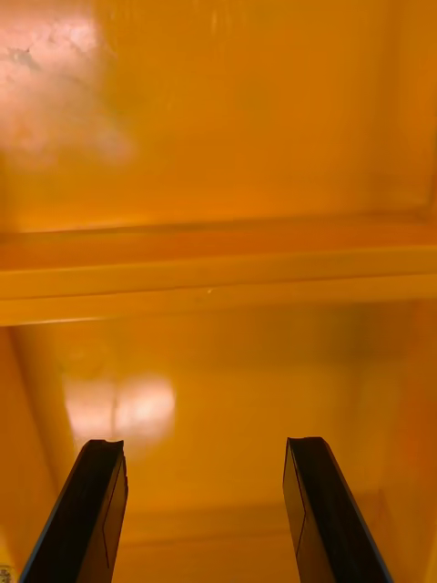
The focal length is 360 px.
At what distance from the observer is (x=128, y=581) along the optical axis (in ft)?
1.03

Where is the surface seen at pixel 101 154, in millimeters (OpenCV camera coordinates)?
(-67, -79, 219)

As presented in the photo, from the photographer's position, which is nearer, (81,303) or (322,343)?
(81,303)

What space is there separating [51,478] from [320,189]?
12.56 inches

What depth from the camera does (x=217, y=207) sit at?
0.767ft

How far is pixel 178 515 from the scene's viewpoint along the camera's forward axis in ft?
1.08

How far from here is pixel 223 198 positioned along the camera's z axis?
0.761 feet

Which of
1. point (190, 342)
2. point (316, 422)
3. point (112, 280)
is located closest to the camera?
point (112, 280)

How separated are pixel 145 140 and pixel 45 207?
78 mm

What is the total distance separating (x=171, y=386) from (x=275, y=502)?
16.1 centimetres

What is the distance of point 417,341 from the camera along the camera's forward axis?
0.881 ft

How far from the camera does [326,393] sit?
0.29 metres

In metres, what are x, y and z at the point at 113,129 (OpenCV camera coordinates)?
(-0.058, -0.092, 0.215)

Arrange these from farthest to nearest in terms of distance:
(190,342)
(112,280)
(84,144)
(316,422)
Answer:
(316,422), (190,342), (84,144), (112,280)

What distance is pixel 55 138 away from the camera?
0.21m

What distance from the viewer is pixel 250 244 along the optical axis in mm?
199

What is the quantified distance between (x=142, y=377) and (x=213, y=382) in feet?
0.18

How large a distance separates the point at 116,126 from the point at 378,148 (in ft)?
0.54

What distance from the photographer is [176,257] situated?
0.607ft

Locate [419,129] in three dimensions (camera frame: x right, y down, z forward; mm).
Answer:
(131, -96, 221)

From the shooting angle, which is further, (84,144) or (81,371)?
(81,371)

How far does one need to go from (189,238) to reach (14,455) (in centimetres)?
20.8

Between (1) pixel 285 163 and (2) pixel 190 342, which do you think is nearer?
(1) pixel 285 163
